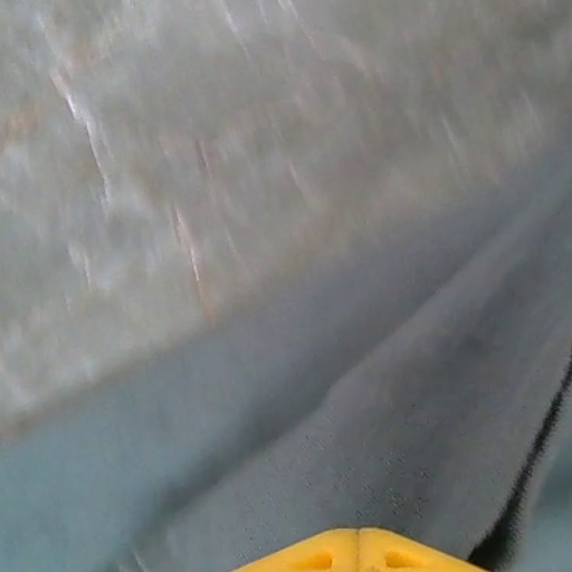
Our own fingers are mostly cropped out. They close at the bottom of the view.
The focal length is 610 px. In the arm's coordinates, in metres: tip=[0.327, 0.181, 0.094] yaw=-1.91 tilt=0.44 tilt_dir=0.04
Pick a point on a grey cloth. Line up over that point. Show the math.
Grey cloth: pixel (391, 394)
Where the gripper would land: (407, 450)
Offset right in the picture ≈ -0.005 m
Offset up in the picture ≈ 0.014 m
Picture right, in the arm's axes = (cos(yaw), sin(yaw)) = (cos(-1.91), sin(-1.91)) = (-0.333, -0.943)
Picture up, in the arm's axes = (-sin(yaw), cos(yaw)) = (0.943, -0.333)
Move = offset right · picture right + offset up · picture up = -0.005 · (-0.333, -0.943) + 0.014 · (0.943, -0.333) = (0.015, 0.000) m
New position = tip + move = (0.327, 0.181) + (0.015, 0.000) = (0.342, 0.181) m
Distance to move = √(0.015² + 0.000²) = 0.015 m
Lined up before the move (within 0.02 m)? 0.015 < 0.02, so yes
